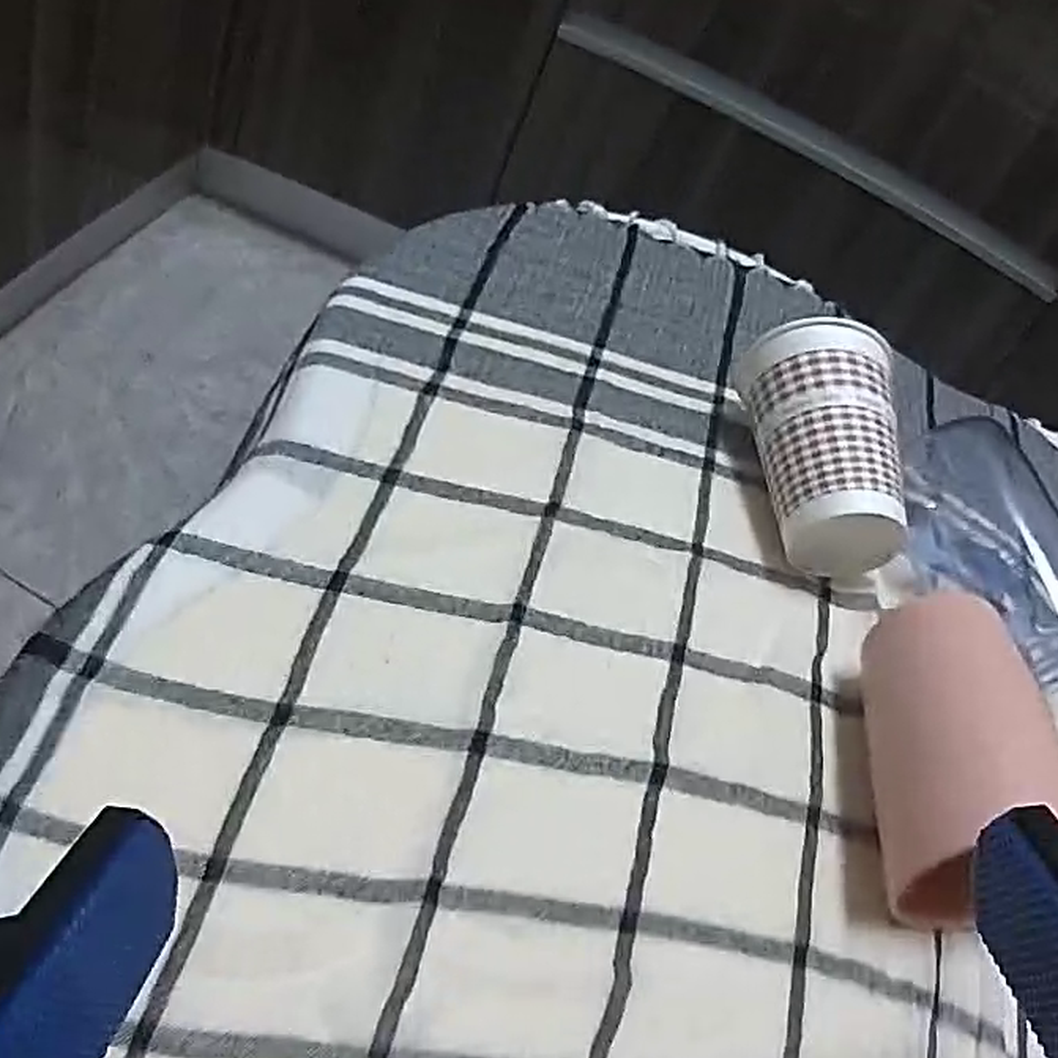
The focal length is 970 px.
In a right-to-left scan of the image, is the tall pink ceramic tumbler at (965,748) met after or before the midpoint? Before
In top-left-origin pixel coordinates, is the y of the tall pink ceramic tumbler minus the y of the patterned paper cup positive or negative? Positive
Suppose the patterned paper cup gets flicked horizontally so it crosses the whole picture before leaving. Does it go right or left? Left
